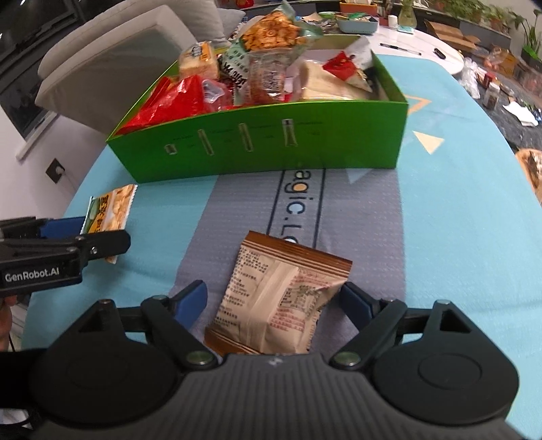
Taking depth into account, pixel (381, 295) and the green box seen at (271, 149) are 5.6 in apart.
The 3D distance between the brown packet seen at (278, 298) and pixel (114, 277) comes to 6.2 in.
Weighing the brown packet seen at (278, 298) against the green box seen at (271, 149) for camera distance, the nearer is the brown packet.
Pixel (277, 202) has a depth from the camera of 8.0 in.
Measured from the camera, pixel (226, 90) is 8.9 in away.
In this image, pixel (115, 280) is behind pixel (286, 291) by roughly 2.2 in.
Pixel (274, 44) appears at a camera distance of 8.5 in.
